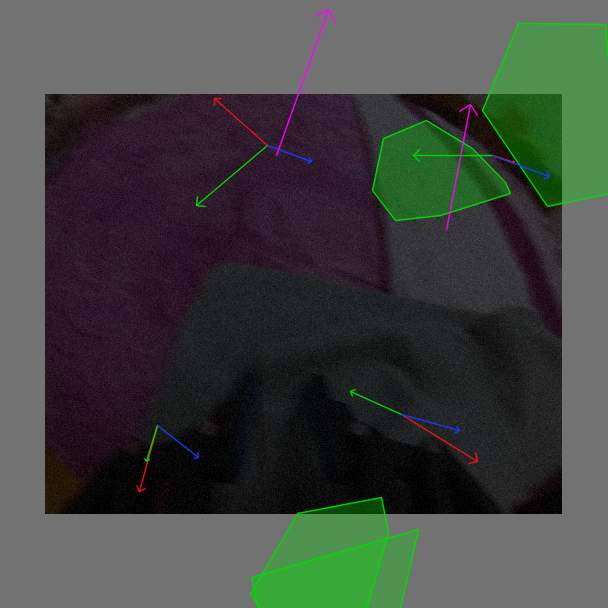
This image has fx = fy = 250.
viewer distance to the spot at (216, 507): 8.0 cm
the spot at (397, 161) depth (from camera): 32.9 cm
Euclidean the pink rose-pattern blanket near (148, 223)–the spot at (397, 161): 35.8 cm
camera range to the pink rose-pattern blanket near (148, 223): 15.4 cm
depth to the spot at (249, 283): 14.0 cm
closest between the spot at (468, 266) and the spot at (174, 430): the spot at (174, 430)
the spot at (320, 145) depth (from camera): 29.4 cm
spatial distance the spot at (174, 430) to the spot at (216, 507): 4.2 cm
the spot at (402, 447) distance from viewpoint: 7.2 cm
